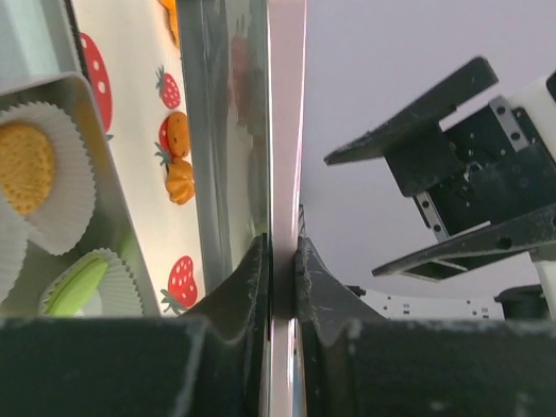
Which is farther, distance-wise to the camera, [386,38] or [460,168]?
[386,38]

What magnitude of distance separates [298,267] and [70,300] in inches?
7.16

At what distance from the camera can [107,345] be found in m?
0.033

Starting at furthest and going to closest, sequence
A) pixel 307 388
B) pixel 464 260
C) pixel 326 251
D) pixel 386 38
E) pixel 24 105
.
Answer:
1. pixel 326 251
2. pixel 386 38
3. pixel 464 260
4. pixel 24 105
5. pixel 307 388

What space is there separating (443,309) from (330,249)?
0.405 m

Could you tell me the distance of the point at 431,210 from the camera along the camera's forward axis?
317 mm

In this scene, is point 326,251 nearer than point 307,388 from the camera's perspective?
No

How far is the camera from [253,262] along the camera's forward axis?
0.115 meters

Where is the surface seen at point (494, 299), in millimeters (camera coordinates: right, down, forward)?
(303, 127, 574)

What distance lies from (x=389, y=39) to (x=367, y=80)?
0.266ft

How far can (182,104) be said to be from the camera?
0.404 m

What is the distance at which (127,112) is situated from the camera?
1.051 ft

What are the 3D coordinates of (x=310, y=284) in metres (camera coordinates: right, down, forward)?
(0.008, 0.018, 0.097)

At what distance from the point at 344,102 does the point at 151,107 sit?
1.730 ft

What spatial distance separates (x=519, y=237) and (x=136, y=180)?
0.908 ft

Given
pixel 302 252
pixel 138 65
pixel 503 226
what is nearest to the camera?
pixel 302 252

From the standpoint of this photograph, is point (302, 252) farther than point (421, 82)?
No

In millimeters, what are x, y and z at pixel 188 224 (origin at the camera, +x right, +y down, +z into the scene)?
(-89, 16, 418)

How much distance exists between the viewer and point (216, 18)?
0.167 metres

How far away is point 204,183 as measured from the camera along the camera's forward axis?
213mm

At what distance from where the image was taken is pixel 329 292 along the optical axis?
0.093 meters

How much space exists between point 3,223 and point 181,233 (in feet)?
0.694

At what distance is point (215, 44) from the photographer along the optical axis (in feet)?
0.567
